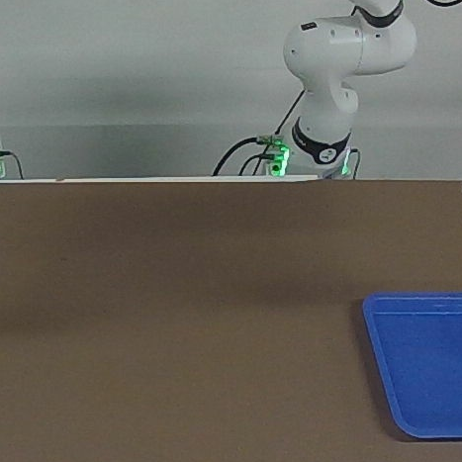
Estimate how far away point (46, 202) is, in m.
1.209
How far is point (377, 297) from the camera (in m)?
1.058
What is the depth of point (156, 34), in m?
1.662
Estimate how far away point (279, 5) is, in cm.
160.6
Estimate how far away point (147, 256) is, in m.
1.136
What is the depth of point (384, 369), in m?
0.975
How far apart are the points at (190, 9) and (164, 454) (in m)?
1.219
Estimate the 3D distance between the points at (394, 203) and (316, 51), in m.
0.338
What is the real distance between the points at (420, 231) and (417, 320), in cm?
21.5
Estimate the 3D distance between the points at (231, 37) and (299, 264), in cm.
85.4
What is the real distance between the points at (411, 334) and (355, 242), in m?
0.215
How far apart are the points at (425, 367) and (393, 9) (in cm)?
62.5
